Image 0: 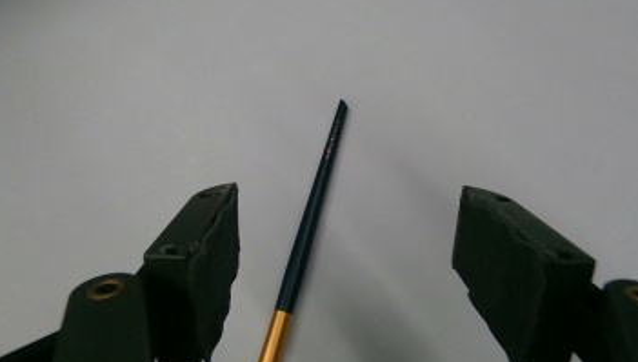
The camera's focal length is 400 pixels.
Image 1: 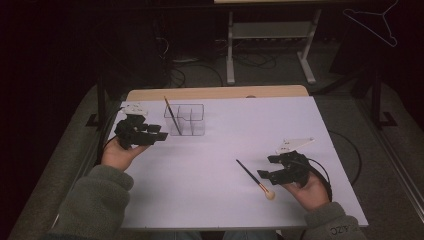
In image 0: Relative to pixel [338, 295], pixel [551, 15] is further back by 0.06m.
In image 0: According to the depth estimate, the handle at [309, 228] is 0.17m from the camera.
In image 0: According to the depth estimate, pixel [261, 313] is 0.16m from the camera.
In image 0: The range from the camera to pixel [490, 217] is 0.09m.
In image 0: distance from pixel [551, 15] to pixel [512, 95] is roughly 0.07m
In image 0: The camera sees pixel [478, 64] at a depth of 0.21m.
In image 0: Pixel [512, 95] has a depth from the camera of 0.20m.
